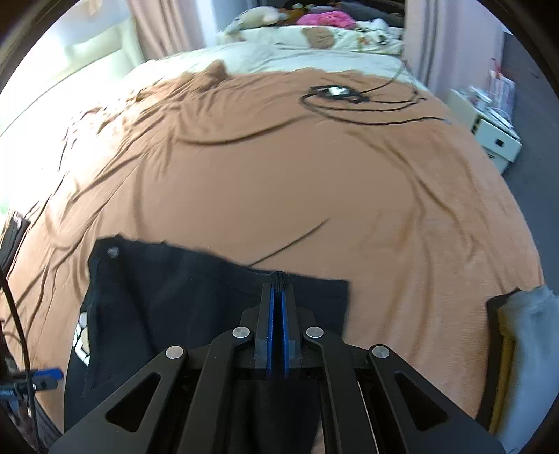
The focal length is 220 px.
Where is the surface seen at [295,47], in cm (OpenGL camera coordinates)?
(11.2, 109.8, -95.9)

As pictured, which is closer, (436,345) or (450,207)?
(436,345)

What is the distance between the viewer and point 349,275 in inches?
10.07

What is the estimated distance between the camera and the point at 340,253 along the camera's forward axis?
0.28m

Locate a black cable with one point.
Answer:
(349, 101)

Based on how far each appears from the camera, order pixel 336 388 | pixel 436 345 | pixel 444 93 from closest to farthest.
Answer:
pixel 336 388 < pixel 436 345 < pixel 444 93

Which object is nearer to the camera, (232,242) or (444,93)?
(232,242)

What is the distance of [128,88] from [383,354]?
139.1cm

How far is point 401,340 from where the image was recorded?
0.20 m

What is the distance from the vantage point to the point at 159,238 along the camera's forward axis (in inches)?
12.62

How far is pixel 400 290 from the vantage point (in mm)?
235

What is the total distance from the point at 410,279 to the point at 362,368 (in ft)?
0.73

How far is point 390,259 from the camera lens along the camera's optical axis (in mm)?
261

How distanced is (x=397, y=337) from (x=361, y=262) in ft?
0.34

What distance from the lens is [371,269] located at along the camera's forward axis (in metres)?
0.26

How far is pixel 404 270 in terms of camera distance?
9.79 inches

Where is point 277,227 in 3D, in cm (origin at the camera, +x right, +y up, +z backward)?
(0.2, 1.3, -30.8)

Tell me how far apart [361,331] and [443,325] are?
10.9 cm
